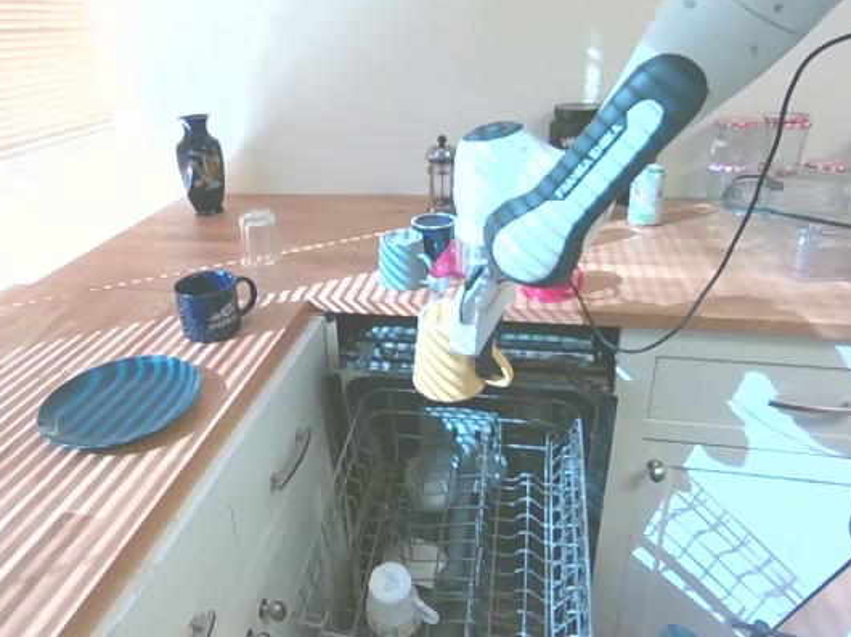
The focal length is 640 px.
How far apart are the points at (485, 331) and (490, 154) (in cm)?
22.0
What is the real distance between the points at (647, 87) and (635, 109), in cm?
2.0
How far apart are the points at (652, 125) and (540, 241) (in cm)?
14.0
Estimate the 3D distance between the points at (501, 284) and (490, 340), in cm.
8.3
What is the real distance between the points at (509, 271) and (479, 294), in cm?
11.2
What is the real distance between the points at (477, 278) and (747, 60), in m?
0.35
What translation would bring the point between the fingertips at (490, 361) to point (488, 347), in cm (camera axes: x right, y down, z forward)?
-1.0, -2.4, -3.6
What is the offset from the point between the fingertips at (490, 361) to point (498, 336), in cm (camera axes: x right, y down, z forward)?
0.5, -3.9, -2.8
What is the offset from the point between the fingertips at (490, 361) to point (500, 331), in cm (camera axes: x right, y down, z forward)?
0.6, -4.6, -3.1
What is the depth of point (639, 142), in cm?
53.3
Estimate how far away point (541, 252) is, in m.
0.61
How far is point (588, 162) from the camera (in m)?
0.56
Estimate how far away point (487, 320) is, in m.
0.78
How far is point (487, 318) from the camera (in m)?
0.78
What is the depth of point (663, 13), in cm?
52.5
